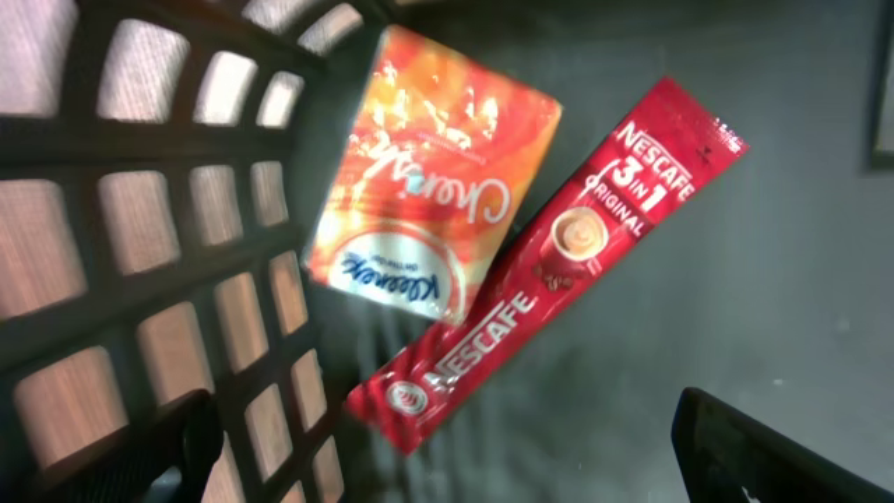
Q1. Relative to the TCP, is the red bar-shaped wrapper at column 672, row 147 off to the right?
A1. yes

Q2. Approach-axis distance from fingertips to the red bar-shaped wrapper, please. (Unit: cm) Number only.
A2. 6.7

Q3. How far laterally do the gripper fingers have to travel to be aligned with the orange box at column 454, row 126, in cm?
A3. right 0.3

Q4. How far must the end effector move forward until its tips are level with the orange box, in cm? Number only.
A4. 5.5

Q5. Compute the up-down displacement of the orange box from the gripper's pointing axis in the gripper frame. (Unit: cm)
A5. up 4.9

